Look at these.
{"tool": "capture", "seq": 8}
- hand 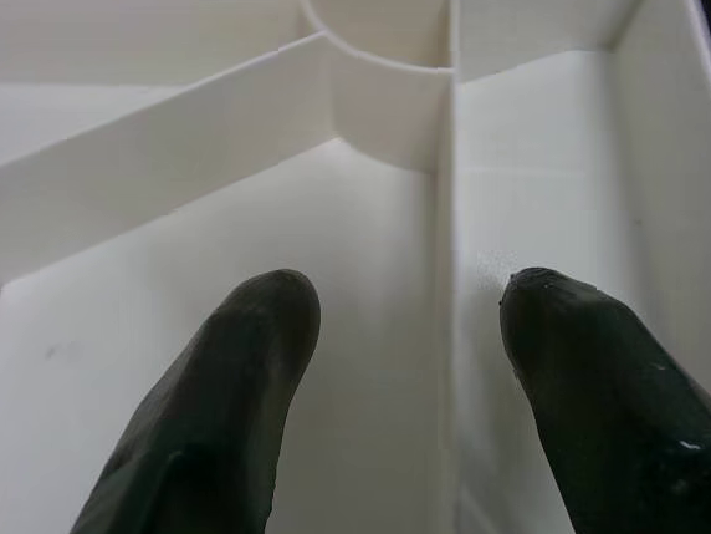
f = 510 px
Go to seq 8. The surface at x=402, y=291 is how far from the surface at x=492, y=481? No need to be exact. about 5 cm
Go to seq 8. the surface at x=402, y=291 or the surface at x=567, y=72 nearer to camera the surface at x=402, y=291
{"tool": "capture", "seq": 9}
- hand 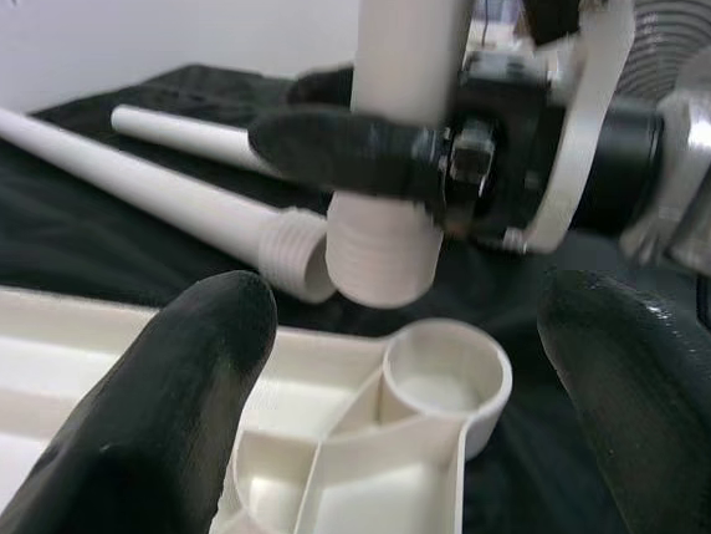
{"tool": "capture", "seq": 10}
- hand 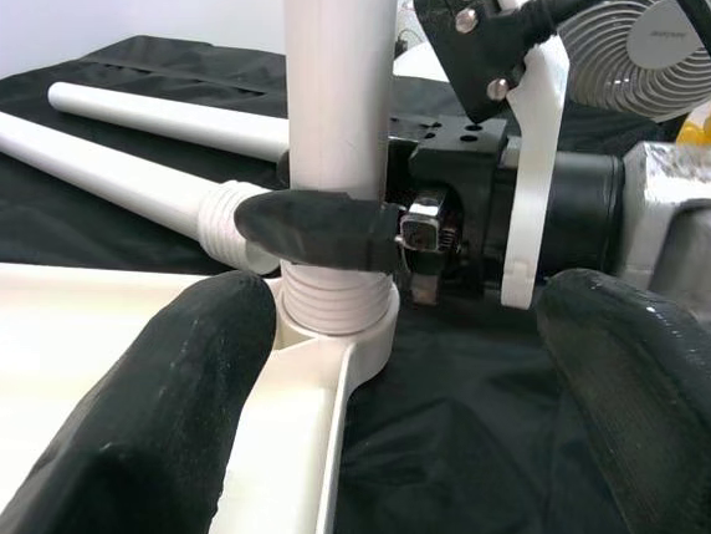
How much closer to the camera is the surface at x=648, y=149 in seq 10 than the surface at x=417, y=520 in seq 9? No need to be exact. 4 cm
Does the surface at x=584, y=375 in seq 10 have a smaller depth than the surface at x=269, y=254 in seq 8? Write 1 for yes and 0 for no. 1
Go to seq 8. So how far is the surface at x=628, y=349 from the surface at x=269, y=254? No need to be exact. about 9 cm
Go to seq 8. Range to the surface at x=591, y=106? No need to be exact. about 14 cm
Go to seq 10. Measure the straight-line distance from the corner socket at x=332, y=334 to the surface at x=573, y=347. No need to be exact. about 12 cm
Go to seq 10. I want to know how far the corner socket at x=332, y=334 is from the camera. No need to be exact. about 20 cm
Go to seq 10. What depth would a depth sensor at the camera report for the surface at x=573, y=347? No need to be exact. about 9 cm
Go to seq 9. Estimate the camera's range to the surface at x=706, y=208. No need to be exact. about 14 cm
